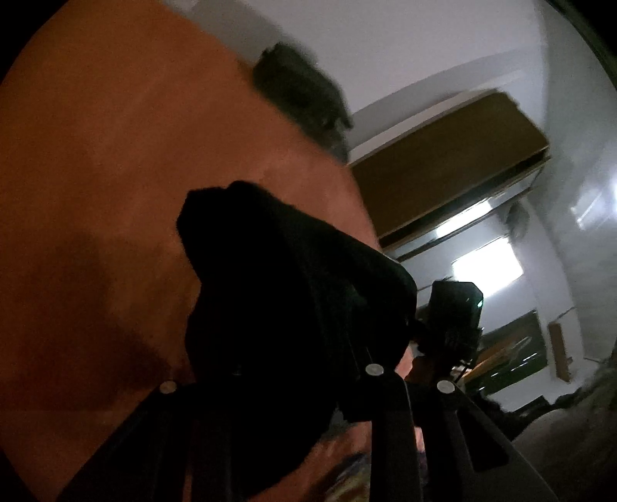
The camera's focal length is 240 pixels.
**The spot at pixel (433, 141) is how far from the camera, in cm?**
118 cm, roughly.

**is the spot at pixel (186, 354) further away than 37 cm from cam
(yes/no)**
No.

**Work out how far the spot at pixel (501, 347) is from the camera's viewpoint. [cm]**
The depth is 77 cm.

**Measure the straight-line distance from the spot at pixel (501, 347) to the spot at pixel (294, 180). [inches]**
Roughly 44 in in a straight line.

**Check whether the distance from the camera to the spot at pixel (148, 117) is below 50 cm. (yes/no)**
Yes.

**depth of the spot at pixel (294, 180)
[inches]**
The camera is 21 in from the spot at pixel (294, 180).

